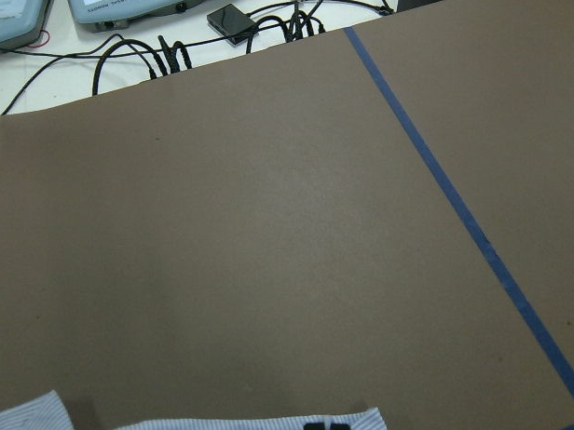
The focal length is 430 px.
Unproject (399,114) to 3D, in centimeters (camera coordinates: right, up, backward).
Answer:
(10.1, 9.0, -38.9)

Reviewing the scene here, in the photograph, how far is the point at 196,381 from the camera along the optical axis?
281mm

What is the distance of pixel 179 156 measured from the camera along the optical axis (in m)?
0.38

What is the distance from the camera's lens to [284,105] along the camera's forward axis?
40.4cm

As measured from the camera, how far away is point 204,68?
0.44 metres

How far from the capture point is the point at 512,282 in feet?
0.99

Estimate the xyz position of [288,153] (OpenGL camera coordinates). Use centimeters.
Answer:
(0.1, 5.4, -37.5)

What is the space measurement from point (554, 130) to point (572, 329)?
177mm

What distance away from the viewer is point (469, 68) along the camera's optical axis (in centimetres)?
41.3

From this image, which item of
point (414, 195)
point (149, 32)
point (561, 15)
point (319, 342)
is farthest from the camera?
point (149, 32)

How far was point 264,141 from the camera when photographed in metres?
0.38

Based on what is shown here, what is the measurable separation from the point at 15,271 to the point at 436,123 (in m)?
0.37

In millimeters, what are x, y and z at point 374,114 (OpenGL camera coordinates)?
(79, 92, -391)

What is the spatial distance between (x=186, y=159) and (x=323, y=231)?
0.456ft

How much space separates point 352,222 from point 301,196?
0.05 m

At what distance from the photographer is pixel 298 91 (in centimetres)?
41.2

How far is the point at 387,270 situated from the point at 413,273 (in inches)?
0.73

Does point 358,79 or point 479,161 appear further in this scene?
point 358,79

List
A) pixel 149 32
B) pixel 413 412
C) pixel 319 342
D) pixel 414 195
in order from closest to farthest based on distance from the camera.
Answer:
pixel 413 412
pixel 319 342
pixel 414 195
pixel 149 32

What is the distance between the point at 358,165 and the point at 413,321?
0.14 m

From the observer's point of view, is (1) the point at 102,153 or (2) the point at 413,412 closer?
(2) the point at 413,412

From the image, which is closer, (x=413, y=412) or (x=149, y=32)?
(x=413, y=412)

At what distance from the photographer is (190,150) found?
38.3 centimetres
